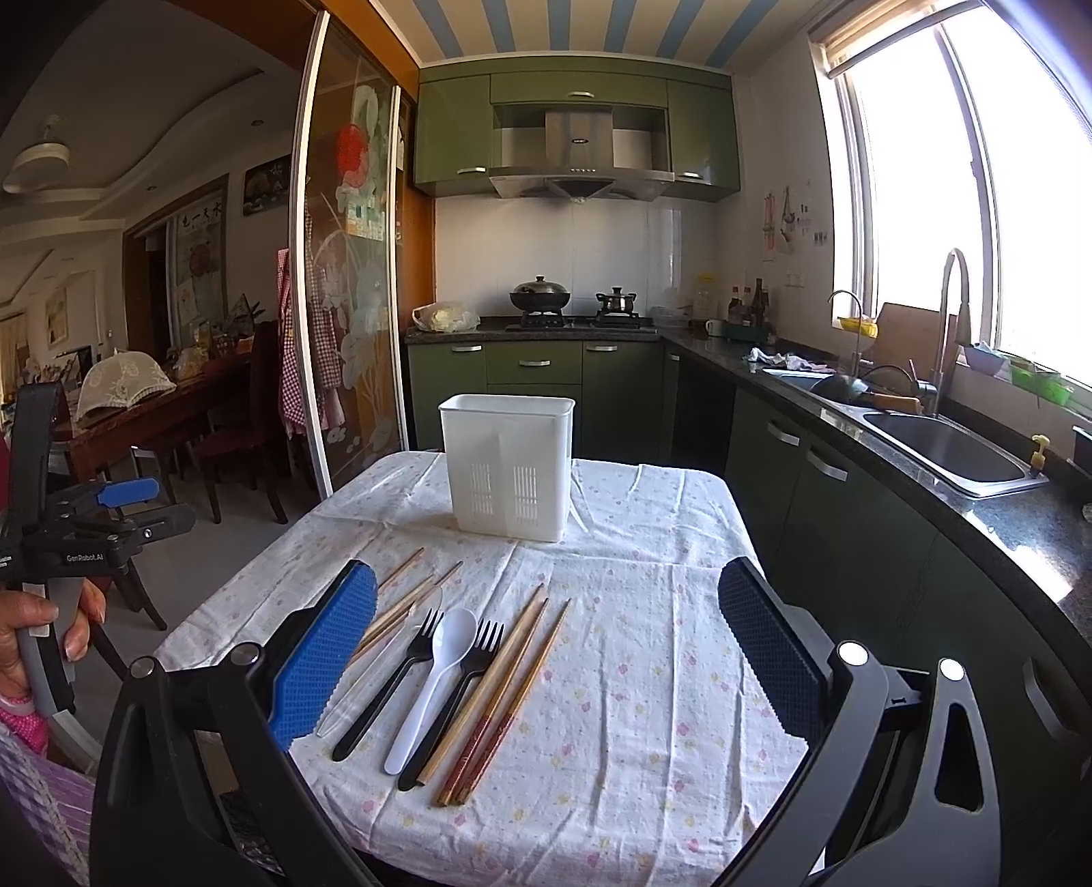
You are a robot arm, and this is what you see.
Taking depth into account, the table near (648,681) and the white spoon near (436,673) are 169 millimetres apart.
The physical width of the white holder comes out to 141 millimetres.
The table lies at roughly 291 millimetres from the camera.
